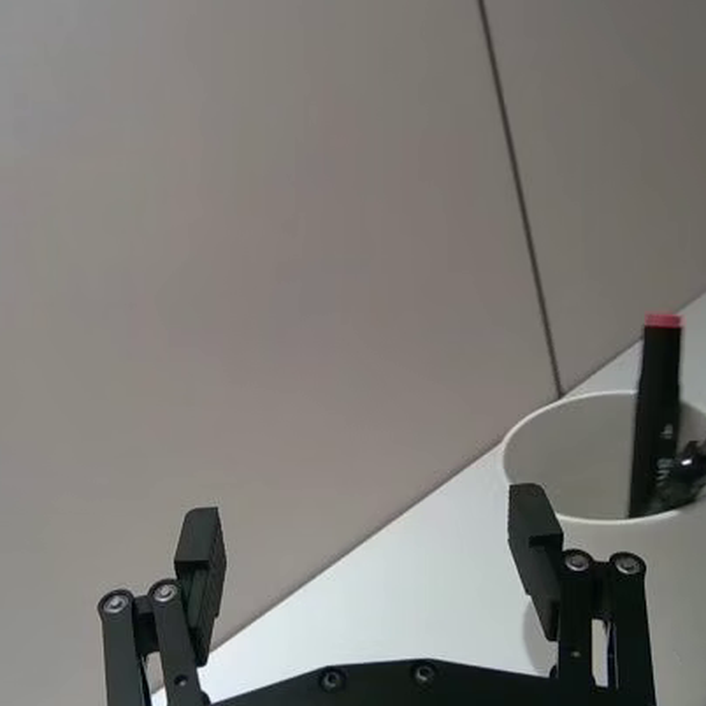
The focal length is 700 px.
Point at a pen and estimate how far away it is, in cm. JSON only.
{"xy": [657, 392], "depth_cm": 27.2}
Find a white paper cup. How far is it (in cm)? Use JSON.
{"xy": [571, 448], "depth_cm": 31.1}
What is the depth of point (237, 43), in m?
0.350
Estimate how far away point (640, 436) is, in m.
0.276
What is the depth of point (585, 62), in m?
0.499
